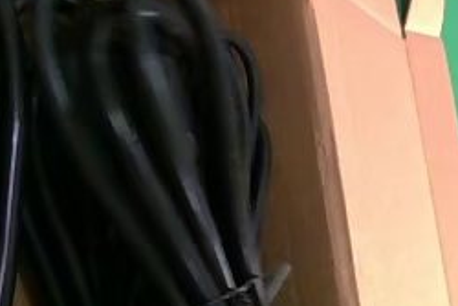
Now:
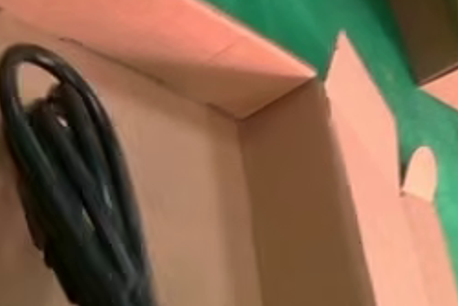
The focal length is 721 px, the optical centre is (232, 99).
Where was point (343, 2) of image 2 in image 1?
out of view
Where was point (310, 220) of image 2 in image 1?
out of view
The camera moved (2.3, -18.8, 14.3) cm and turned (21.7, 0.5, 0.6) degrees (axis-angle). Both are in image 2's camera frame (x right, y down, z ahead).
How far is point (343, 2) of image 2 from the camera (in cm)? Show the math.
Same point in image 1: out of view, so can't triangulate
Depth ≈ 58.0 cm
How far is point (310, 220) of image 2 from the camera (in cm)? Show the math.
Same point in image 1: out of view, so can't triangulate
Depth ≈ 32.9 cm
